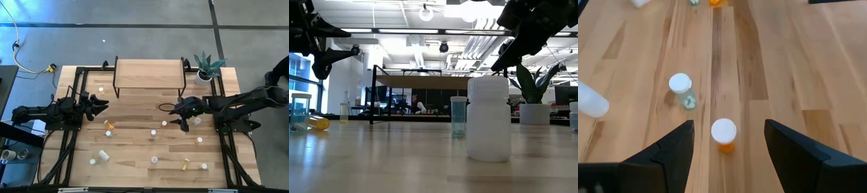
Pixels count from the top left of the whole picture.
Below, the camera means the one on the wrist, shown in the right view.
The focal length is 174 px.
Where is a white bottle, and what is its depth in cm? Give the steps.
Location: (584, 99)
Edges: (578, 109), (590, 88)
Apparent span = sqrt((590 - 578)^2 + (109 - 88)^2) = 24 px
Actual span ≈ 3.3 cm
Depth = focal length * actual span / apparent span = 174 * 3.3 / 24 = 23.9 cm
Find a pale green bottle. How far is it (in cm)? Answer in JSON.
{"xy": [683, 89], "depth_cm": 20.9}
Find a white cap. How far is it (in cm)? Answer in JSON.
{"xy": [723, 133], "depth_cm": 17.9}
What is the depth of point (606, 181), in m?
0.036
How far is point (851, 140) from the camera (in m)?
0.223
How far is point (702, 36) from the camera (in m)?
0.333
